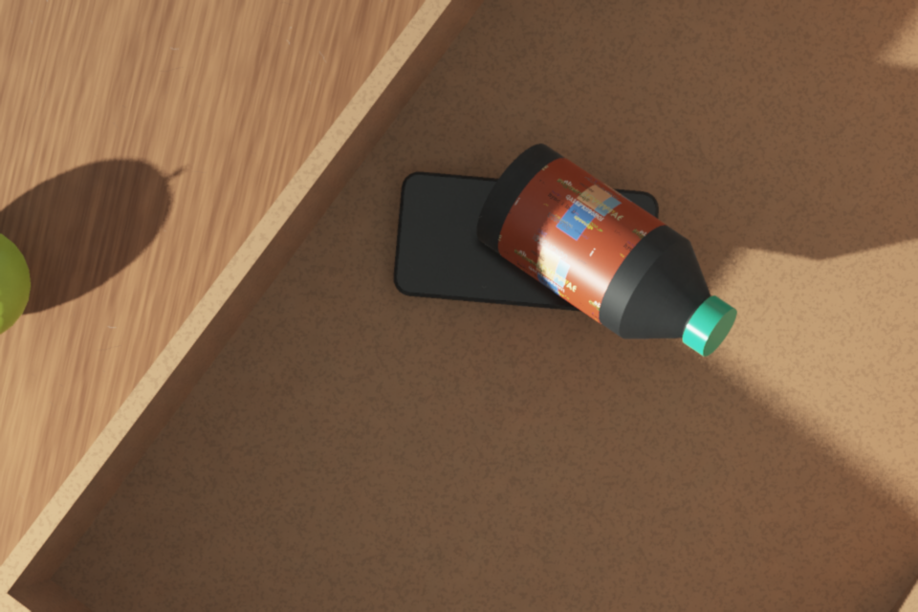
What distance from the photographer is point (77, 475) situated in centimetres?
157.7

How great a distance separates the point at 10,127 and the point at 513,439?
32.7 cm

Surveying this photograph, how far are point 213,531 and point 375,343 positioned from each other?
136mm

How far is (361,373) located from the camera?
1.746 m

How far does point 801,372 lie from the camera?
5.729 feet

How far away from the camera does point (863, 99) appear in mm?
1753

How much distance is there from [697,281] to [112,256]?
12.95 inches

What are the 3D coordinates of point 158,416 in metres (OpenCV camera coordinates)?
(-0.158, 0.058, 1.671)

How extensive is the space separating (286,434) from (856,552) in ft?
1.048

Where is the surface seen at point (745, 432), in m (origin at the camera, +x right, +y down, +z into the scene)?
(0.157, 0.070, 1.745)

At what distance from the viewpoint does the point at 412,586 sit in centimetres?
174.1

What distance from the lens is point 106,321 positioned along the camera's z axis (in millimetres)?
1751

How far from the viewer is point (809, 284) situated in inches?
68.83

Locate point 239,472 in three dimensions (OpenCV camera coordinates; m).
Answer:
(-0.121, 0.092, 1.744)

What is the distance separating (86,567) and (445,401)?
217 millimetres

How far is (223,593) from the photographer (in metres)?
1.741

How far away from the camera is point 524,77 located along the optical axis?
1.753 meters

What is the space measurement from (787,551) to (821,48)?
0.278m
